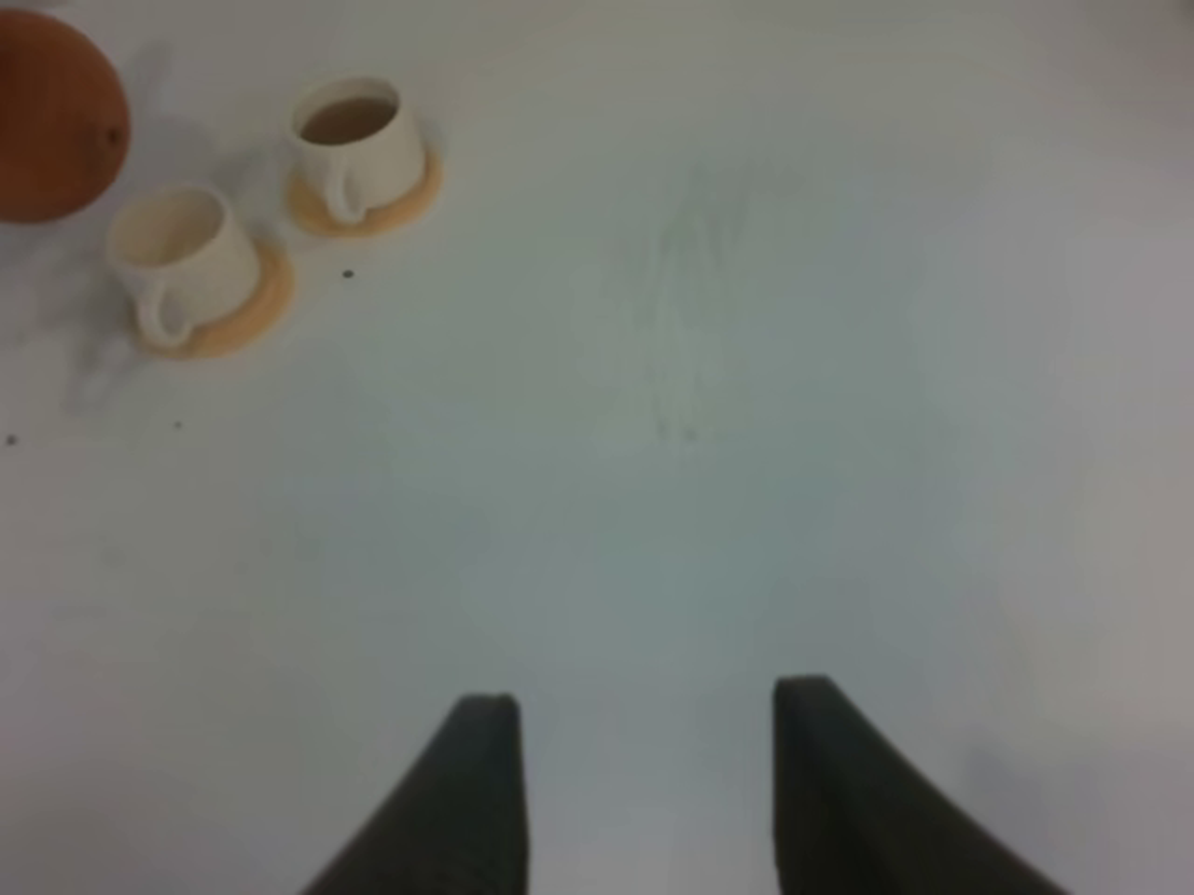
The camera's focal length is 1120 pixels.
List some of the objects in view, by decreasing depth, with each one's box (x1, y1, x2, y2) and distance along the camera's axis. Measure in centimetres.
- round wooden coaster: [285, 149, 444, 237], 57.3 cm
- white cup: [287, 76, 427, 226], 54.3 cm
- round wooden coaster: [134, 241, 295, 360], 53.3 cm
- white cup: [106, 185, 261, 349], 53.1 cm

